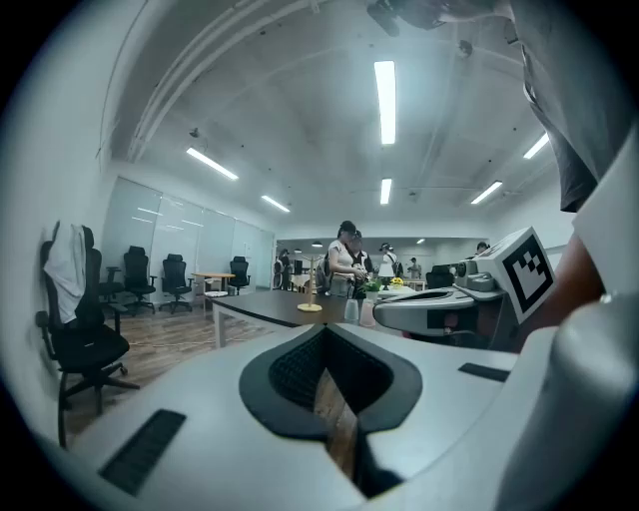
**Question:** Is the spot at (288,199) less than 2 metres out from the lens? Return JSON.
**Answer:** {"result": false}

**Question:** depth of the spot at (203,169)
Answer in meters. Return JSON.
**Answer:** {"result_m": 2.97}

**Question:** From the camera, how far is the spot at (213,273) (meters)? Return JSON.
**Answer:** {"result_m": 3.01}

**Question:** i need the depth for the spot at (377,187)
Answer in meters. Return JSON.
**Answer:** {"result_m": 4.33}

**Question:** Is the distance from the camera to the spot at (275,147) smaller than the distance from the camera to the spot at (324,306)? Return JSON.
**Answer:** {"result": false}

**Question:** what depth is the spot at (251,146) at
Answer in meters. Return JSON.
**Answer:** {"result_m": 2.92}

